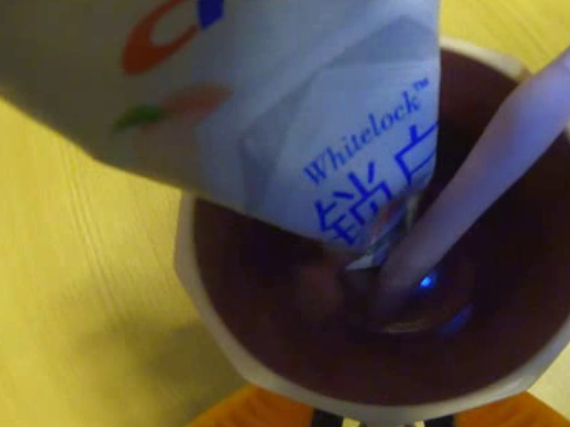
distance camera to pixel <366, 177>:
7.8 cm
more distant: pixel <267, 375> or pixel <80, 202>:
Pixel <80, 202>
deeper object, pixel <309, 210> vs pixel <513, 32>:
Pixel <513, 32>
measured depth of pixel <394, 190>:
8.5 cm
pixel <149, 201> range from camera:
22.8 cm
